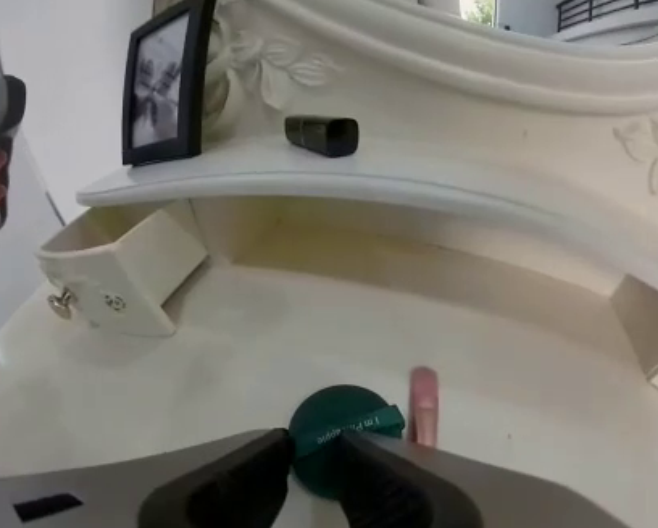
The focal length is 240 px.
The actual distance between the small drawer near 123,275 and the point at 141,294 is close to 1.7 centimetres.
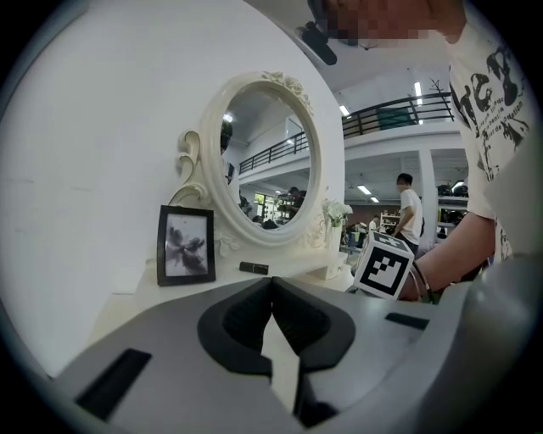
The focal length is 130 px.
The actual distance between the point at 227,203 and the point at 211,287 is close to 19.3 centimetres.
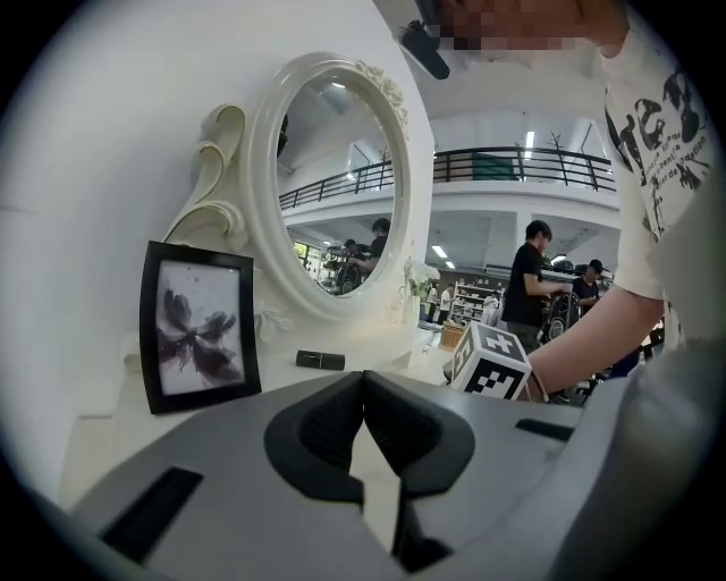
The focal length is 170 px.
The actual distance between the point at 492,175 and the point at 237,306 is close to 374.9 centimetres.
